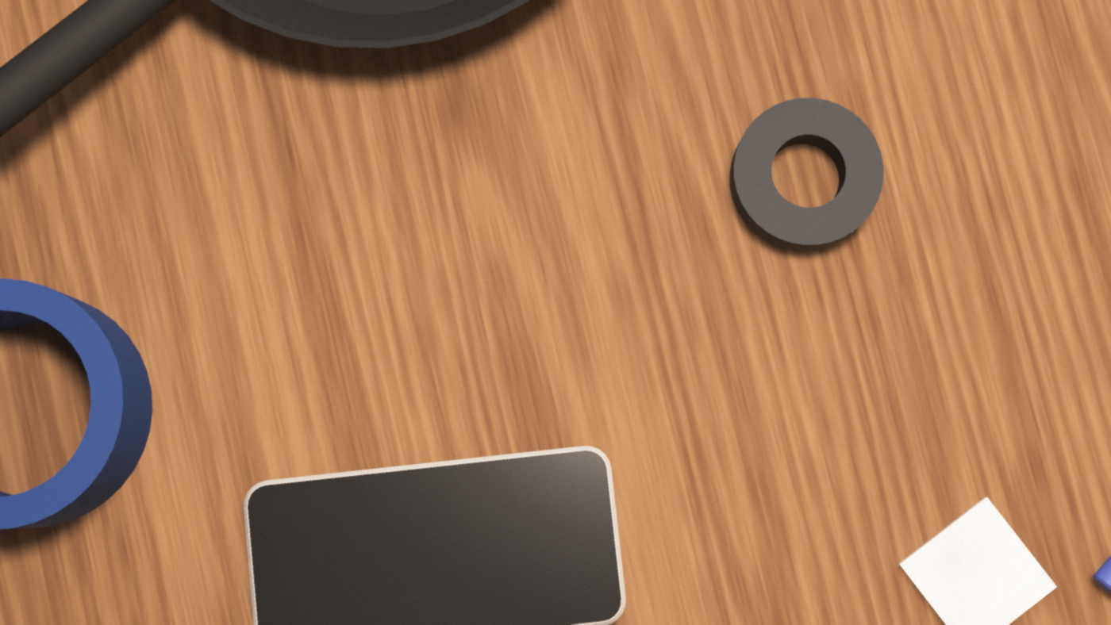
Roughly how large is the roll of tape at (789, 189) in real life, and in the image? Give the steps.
Physical size: about 6.7 cm
Edges: (750, 229), (860, 119)
Size in pixels = sqrt((860 - 750)^2 + (229 - 119)^2) = 156 px
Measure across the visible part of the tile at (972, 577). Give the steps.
Physical size: about 4.7 cm
Edges: (933, 609), (1020, 541)
Size in pixels = sqrt((1020 - 933)^2 + (609 - 541)^2) = 110 px
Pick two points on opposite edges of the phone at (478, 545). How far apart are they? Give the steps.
Physical size: about 15.8 cm
Edges: (248, 565), (618, 533)
Size in pixels = sqrt((618 - 248)^2 + (565 - 533)^2) = 371 px
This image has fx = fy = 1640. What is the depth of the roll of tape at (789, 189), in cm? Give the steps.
Depth = focal length * physical size / size in pixels = 1640 * 6.7 / 156 = 70.4 cm
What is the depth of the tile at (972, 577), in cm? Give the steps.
Depth = focal length * physical size / size in pixels = 1640 * 4.7 / 110 = 70.1 cm
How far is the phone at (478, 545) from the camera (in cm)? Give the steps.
Depth = focal length * physical size / size in pixels = 1640 * 15.8 / 371 = 69.8 cm
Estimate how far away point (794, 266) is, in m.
0.72
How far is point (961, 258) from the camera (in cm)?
71.9
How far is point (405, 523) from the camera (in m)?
0.70
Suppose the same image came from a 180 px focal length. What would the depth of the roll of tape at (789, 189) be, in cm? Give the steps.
Depth = focal length * physical size / size in pixels = 180 * 6.7 / 156 = 7.7 cm
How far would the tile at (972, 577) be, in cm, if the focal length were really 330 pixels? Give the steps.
Depth = focal length * physical size / size in pixels = 330 * 4.7 / 110 = 14.1 cm
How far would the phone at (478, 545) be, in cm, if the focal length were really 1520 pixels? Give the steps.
Depth = focal length * physical size / size in pixels = 1520 * 15.8 / 371 = 64.7 cm
